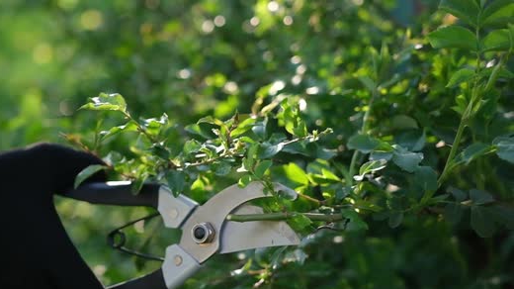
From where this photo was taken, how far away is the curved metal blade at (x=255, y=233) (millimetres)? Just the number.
865
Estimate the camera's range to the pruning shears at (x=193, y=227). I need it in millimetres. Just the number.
895
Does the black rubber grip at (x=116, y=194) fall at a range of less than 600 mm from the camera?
No.
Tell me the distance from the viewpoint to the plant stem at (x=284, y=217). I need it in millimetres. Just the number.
843
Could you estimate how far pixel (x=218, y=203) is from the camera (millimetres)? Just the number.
882
